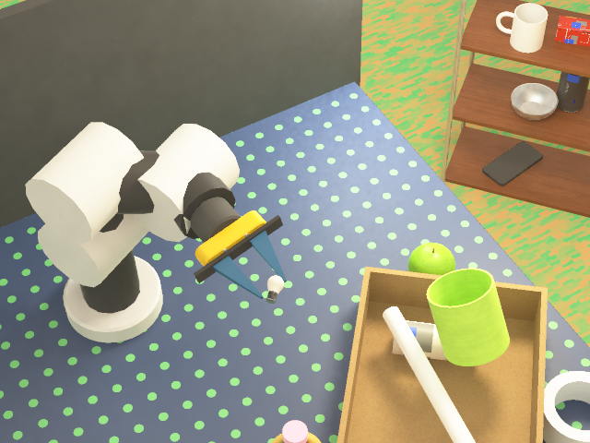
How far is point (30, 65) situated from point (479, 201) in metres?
1.430

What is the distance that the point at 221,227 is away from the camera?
4.789 feet

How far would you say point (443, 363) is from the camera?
1.628 metres

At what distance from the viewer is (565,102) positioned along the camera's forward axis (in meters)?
2.628

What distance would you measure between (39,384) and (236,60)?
593mm

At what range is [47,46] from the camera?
5.298 ft

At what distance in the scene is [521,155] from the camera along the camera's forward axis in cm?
284.9

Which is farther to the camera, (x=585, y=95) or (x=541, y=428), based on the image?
(x=585, y=95)

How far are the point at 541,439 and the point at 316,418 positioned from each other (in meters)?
0.308

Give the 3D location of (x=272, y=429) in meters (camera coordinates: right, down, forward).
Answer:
(-0.031, 0.285, 1.569)

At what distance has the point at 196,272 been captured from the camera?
1.439 m

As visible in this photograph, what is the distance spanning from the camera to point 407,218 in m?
1.806

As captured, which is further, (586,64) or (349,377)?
(586,64)

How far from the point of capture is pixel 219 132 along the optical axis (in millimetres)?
1922

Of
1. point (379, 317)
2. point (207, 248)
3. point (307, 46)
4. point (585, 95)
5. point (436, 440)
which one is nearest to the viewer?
point (207, 248)

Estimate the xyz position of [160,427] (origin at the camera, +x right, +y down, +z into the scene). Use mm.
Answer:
(-185, 284, 1574)

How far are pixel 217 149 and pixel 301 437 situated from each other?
404mm
